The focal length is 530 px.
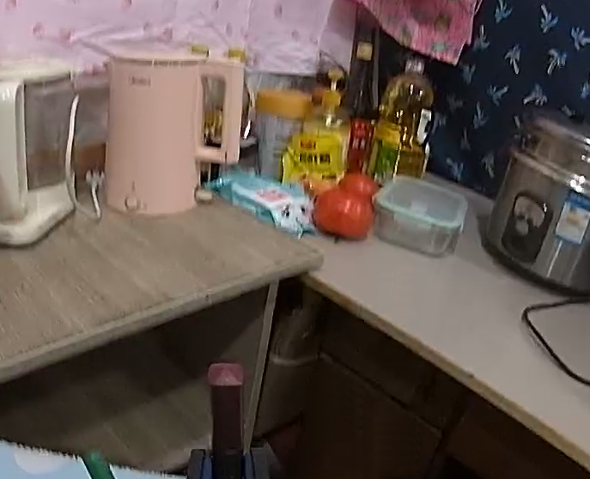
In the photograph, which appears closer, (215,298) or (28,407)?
(215,298)

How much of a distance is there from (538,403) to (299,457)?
60.9cm

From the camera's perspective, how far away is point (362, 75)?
1.029 meters

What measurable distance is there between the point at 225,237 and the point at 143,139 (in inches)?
6.98

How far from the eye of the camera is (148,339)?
1012mm

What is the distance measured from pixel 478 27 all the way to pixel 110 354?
3.380 ft

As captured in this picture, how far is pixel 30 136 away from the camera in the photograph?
1.974 feet

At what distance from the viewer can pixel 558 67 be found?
0.945m

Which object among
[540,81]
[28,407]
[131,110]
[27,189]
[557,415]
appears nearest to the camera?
[557,415]

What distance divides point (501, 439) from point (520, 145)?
0.459 m

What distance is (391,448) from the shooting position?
83.1 centimetres

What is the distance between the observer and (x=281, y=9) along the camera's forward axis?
3.382 ft

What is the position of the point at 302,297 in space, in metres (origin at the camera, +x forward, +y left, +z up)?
(0.855, -0.013, -0.093)

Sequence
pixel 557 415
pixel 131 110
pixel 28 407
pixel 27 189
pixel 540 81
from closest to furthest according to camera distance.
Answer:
pixel 557 415 → pixel 27 189 → pixel 131 110 → pixel 28 407 → pixel 540 81

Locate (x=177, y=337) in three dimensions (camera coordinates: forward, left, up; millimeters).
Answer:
(948, 217, -180)

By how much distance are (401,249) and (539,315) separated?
0.241m

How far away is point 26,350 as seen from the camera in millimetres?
435

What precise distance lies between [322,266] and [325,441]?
39.6 cm

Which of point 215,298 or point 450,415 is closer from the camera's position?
point 215,298

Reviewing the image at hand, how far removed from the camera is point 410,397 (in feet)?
2.576

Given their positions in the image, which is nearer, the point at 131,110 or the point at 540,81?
the point at 131,110

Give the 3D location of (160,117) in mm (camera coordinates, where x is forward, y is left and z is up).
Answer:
(692, 178, 170)

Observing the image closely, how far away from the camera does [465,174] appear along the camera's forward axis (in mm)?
1217
